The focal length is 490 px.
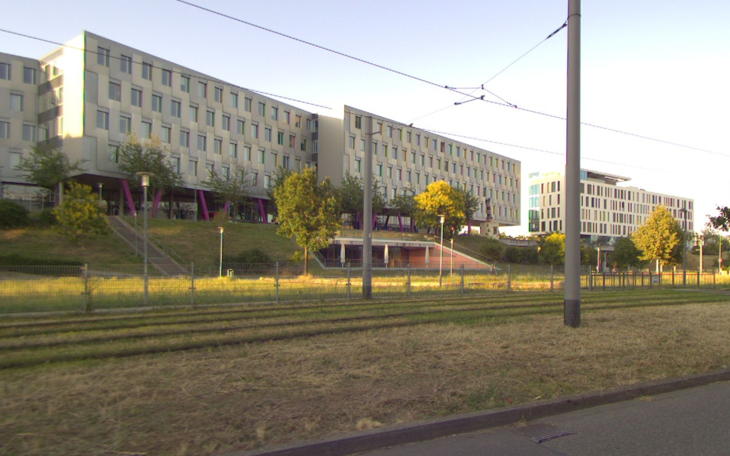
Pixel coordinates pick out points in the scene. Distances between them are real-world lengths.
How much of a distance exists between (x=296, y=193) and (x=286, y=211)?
96.4 inches

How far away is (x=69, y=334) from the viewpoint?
8.75 m

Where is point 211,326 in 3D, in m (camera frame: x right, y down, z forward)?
(-2.90, 1.79, 9.40)

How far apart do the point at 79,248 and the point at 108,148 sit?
20.3 m

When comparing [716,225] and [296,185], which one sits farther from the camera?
[296,185]

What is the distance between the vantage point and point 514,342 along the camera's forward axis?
303 inches

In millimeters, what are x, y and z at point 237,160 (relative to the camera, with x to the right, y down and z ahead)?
(-17319, -8777, 68619)

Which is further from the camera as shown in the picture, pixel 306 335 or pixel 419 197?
pixel 419 197

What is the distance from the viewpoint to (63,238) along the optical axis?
1907 inches

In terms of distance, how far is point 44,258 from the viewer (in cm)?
4174

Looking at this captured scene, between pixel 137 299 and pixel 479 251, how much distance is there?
65813mm

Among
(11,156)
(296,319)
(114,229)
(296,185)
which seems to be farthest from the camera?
(11,156)

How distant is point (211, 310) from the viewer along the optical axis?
12.2m

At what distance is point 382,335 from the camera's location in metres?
8.38

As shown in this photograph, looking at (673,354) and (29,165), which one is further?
(29,165)

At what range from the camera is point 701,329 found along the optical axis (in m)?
9.29

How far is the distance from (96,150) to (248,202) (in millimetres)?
18584

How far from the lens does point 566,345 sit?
766 cm

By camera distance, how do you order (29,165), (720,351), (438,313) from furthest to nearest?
(29,165), (438,313), (720,351)

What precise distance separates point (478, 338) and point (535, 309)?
4750 mm

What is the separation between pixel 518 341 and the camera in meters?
7.87

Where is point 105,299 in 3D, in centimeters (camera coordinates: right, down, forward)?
(-803, 217, 1562)

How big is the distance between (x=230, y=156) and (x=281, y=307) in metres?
67.6
